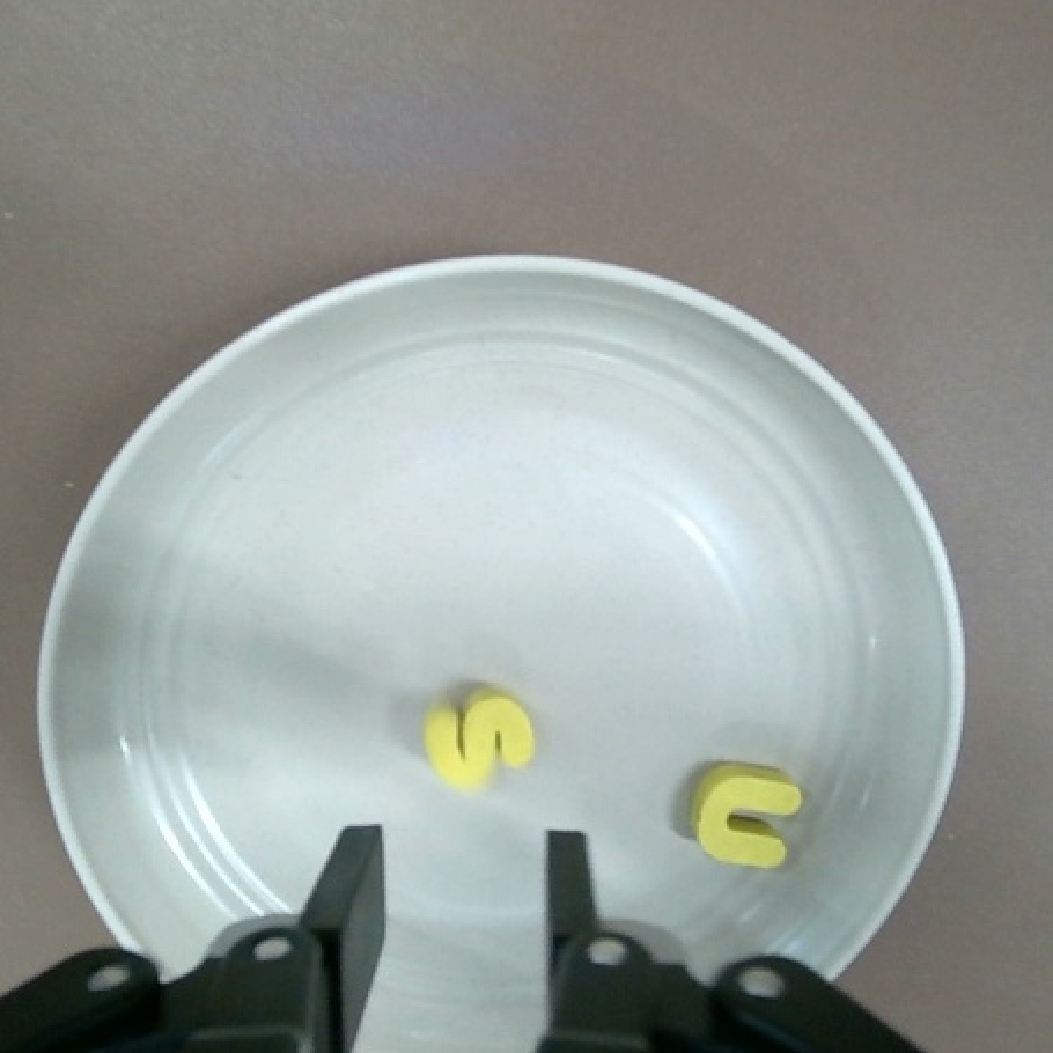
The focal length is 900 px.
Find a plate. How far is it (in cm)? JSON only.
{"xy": [554, 480], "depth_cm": 20.1}
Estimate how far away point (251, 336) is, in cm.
16.9
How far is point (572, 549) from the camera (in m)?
0.206
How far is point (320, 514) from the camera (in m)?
0.199
